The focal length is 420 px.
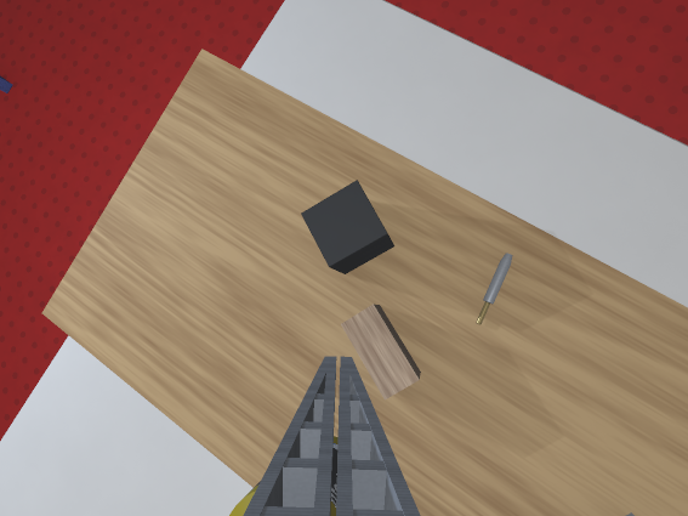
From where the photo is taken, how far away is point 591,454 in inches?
11.37

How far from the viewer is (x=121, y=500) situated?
1.165 feet

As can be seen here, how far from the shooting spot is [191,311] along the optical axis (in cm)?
36.4

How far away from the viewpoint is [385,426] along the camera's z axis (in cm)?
31.9

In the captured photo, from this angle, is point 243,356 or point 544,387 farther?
point 243,356

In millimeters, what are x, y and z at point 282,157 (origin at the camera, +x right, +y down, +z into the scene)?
(-54, -87, 365)

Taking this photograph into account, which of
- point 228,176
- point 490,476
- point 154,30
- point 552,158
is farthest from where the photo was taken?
point 154,30

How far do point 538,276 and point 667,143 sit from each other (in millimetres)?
131

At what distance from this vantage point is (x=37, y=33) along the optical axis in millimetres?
1348

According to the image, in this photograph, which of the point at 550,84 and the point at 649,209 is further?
the point at 550,84

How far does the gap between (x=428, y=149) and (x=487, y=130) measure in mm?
47

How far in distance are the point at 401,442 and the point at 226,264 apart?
0.669 ft

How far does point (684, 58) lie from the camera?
37.42 inches

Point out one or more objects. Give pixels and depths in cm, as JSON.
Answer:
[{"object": "plug", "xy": [495, 285], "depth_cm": 30.8}, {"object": "block", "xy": [381, 351], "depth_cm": 28.7}]

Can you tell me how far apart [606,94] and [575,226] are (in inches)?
34.09

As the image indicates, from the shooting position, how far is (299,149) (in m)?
0.36

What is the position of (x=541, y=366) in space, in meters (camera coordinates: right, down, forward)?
(0.143, 0.078, 0.302)

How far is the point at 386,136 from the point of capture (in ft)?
1.15
